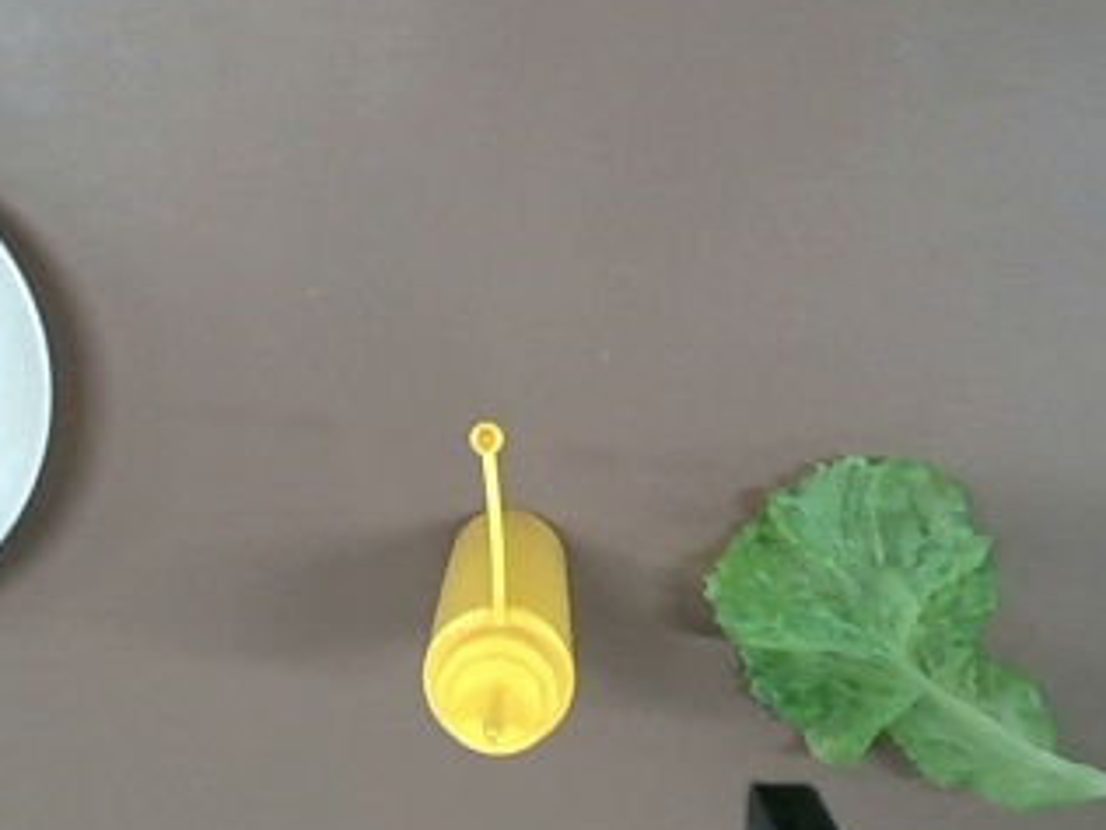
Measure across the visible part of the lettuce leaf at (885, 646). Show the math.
Physical span: about 13.5 cm
Edges: (802, 486), (957, 784)
Apparent span = sqrt((957 - 802)^2 + (784 - 486)^2) = 336 px
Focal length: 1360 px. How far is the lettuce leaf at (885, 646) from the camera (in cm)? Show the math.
Distance = focal length * physical span / apparent span = 1360 * 13.5 / 336 = 54.6 cm
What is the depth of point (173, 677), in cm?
57.6
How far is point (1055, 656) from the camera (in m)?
0.553
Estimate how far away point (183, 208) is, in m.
0.557
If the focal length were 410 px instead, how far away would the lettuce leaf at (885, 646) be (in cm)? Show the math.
Distance = focal length * physical span / apparent span = 410 * 13.5 / 336 = 16.5 cm
